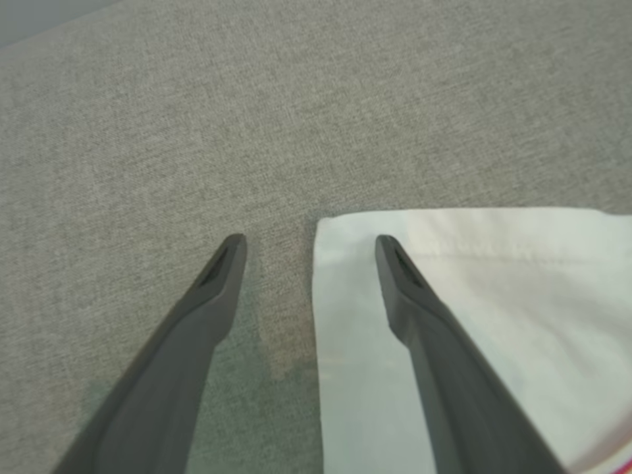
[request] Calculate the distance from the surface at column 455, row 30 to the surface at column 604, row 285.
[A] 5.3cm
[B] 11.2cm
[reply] [B]
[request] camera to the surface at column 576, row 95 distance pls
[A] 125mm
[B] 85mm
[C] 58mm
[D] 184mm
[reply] [A]
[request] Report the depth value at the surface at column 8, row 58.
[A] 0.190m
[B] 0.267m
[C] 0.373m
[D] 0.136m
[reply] [D]
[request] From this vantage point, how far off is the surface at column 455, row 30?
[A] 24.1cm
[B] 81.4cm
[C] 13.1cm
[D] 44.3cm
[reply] [C]
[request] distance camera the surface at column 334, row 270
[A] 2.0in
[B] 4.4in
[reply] [B]
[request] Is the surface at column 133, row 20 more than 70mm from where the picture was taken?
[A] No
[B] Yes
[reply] [B]
